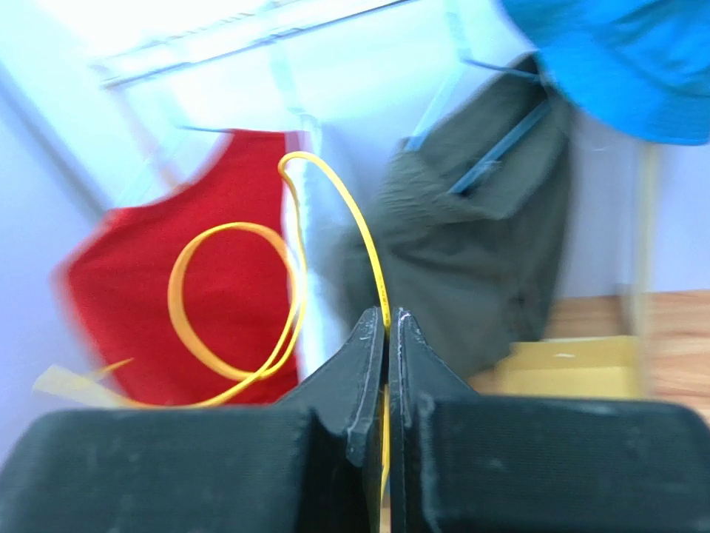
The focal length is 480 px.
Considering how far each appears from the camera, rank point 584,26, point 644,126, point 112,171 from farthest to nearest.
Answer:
1. point 112,171
2. point 644,126
3. point 584,26

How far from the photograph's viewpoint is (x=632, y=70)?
1.308 feet

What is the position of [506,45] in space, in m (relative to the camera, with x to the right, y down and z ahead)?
(0.189, -0.275, 0.580)

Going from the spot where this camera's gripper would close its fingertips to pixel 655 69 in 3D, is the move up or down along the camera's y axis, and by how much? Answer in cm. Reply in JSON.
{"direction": "up", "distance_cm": 18.6}

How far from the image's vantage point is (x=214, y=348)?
0.676 m

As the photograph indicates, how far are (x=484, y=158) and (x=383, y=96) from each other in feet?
0.727

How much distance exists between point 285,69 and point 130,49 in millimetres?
205

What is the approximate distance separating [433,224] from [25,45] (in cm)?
72.2

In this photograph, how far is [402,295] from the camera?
440 millimetres

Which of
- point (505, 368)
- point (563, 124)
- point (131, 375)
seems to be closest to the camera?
point (563, 124)

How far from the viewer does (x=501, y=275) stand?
1.905ft

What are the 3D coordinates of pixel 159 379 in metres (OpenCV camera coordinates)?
(-0.233, 0.135, 0.585)

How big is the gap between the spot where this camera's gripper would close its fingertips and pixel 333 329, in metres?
0.301

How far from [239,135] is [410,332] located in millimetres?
572

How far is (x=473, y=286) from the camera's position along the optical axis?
54.5cm

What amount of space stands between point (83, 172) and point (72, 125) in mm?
93

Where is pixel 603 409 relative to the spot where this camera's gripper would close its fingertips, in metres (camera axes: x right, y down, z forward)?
(0.009, -0.006, -0.116)

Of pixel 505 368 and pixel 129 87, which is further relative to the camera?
pixel 505 368

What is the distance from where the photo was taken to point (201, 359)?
0.657 meters

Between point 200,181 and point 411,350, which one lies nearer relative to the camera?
point 411,350

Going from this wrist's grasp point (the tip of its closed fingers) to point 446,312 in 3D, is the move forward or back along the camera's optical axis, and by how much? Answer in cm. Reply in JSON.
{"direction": "forward", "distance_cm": 35.2}

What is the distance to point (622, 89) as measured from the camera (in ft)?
1.346

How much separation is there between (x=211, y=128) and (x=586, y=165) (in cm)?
57.3

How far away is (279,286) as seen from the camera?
0.719 meters

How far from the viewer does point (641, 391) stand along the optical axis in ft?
2.008

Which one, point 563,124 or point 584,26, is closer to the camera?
point 584,26

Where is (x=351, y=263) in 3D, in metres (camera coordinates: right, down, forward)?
(-0.002, -0.002, 0.416)
